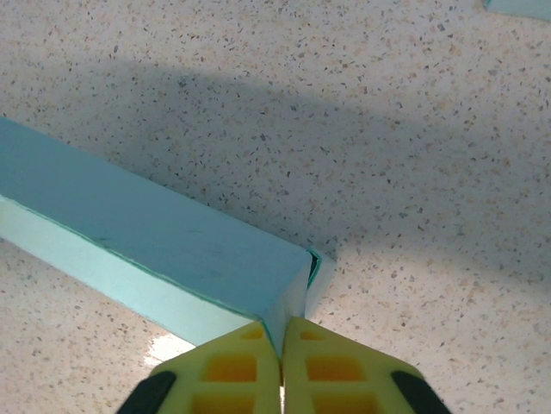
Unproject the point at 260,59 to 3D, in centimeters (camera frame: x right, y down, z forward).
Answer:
(-1.1, -9.9, 22.1)

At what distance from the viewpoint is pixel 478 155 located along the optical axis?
18.7cm

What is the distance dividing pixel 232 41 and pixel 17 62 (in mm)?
183

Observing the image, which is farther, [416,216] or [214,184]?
[214,184]

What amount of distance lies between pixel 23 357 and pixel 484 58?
0.361 m

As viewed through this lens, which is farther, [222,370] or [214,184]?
[214,184]

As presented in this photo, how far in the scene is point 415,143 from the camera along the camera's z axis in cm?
19.5

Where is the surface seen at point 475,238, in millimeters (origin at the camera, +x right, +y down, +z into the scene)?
(109, 15, 183)

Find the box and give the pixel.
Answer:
(156, 234)

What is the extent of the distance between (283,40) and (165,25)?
90 mm

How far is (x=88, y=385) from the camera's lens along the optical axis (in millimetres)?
227

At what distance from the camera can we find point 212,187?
22.0 centimetres

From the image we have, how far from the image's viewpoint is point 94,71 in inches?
9.85

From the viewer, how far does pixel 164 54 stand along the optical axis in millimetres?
238

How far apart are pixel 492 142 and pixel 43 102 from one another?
0.313 m

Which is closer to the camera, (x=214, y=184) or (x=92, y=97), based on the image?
(x=214, y=184)

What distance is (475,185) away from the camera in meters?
0.186

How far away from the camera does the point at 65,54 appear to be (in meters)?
0.258
